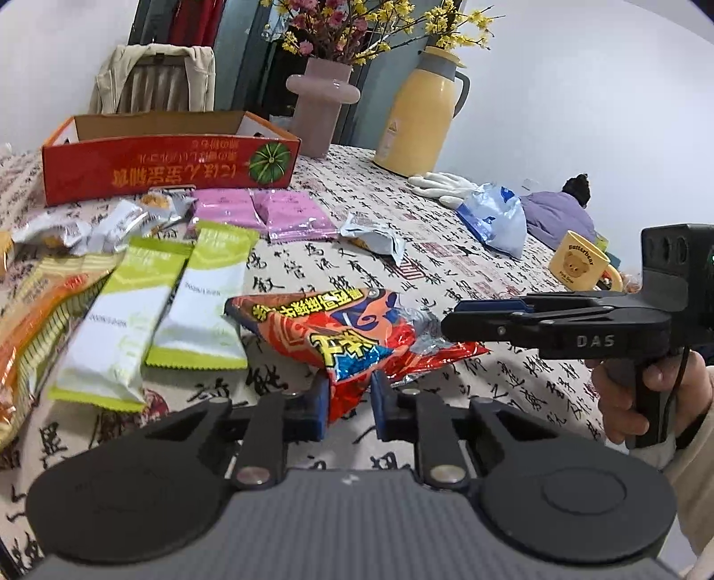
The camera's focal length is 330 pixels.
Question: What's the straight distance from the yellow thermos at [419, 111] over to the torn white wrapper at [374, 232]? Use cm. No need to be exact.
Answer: About 44 cm

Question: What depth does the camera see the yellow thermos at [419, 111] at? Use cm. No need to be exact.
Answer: About 62 cm

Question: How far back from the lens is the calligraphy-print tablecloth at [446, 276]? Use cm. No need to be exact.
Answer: About 35 cm

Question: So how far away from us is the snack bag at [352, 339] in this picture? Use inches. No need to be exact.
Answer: About 6 in

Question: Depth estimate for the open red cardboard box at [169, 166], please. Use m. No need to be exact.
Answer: About 0.31 m

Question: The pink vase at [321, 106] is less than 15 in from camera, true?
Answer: Nope

